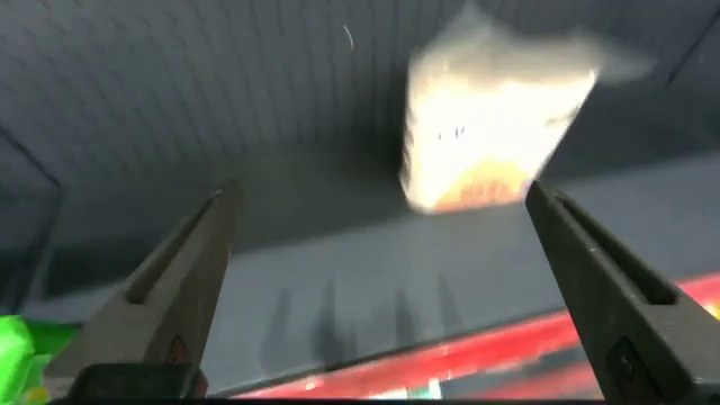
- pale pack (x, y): (488, 118)
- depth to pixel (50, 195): 48.9 cm
